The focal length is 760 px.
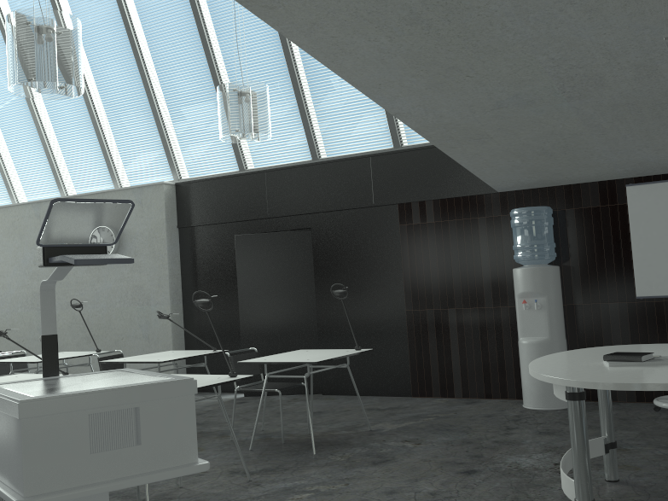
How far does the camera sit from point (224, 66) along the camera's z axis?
331 inches

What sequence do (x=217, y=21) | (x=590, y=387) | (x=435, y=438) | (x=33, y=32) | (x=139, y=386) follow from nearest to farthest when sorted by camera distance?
(x=139, y=386)
(x=590, y=387)
(x=33, y=32)
(x=435, y=438)
(x=217, y=21)

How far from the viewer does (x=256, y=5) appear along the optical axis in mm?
3825

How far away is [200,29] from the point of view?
8.39 metres

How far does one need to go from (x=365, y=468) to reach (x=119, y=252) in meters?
5.56

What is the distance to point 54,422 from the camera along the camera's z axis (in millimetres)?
2087

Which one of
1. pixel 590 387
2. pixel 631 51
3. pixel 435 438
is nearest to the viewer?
pixel 590 387

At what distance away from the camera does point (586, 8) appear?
375 cm

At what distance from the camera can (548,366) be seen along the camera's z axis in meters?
3.58

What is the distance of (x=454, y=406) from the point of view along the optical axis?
23.0 ft

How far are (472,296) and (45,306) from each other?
526 centimetres

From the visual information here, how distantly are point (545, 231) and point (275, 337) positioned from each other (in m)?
3.28

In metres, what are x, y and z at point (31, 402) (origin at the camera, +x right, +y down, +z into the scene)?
(-0.81, 0.41, 2.05)

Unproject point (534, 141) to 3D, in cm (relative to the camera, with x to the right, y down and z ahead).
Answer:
(153, -84, 574)

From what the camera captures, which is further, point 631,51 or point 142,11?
point 142,11

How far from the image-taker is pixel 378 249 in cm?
789

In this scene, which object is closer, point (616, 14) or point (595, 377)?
point (595, 377)

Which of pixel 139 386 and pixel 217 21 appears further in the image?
pixel 217 21

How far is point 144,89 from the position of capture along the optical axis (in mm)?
9058

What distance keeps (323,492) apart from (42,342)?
89.3 inches

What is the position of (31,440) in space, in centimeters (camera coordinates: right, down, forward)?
(-81, 51, 205)

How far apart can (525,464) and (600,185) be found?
10.0 ft

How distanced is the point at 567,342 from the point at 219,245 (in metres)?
4.13
